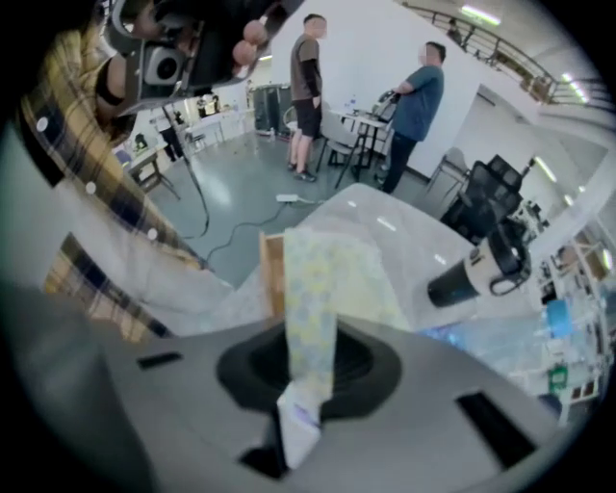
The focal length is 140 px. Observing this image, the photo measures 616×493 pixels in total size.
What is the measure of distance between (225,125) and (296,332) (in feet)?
13.54

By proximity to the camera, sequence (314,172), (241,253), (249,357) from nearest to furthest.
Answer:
(249,357) < (241,253) < (314,172)

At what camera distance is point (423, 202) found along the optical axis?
5.708ft

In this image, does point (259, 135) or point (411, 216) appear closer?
point (411, 216)

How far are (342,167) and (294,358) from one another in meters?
2.28

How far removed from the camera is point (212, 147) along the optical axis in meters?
2.47

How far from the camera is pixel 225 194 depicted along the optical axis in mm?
1558

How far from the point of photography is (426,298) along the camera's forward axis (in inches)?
9.27

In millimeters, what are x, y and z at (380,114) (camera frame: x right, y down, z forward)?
(726, -1335, 1129)

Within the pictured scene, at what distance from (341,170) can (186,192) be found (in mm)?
2227

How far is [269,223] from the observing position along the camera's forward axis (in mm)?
1317

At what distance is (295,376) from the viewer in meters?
0.09

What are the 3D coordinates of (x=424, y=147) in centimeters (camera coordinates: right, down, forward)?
(185.3, -153.4, 174.2)

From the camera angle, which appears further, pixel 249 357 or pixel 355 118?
pixel 355 118

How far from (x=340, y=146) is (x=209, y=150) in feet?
9.26

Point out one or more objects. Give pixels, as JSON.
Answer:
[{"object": "holder", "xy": [271, 273]}]

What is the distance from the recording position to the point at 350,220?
341 mm

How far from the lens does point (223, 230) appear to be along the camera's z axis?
1.26m
